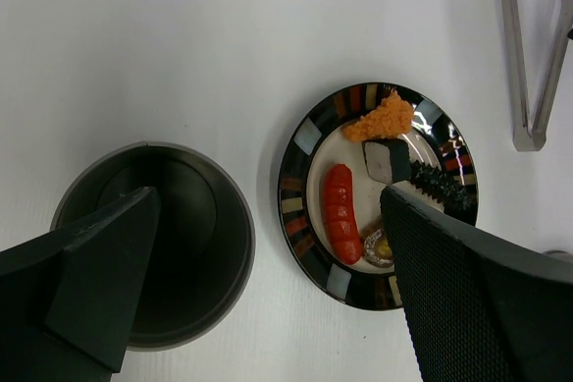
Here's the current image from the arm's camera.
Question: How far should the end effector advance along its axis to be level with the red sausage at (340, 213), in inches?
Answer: 4.0 in in the pointing direction.

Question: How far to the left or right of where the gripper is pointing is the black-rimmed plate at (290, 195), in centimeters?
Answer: 2.3 cm to the right or so.

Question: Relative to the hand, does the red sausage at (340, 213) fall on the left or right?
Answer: Right!

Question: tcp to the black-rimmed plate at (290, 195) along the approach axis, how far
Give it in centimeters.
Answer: Roughly 11.2 cm.

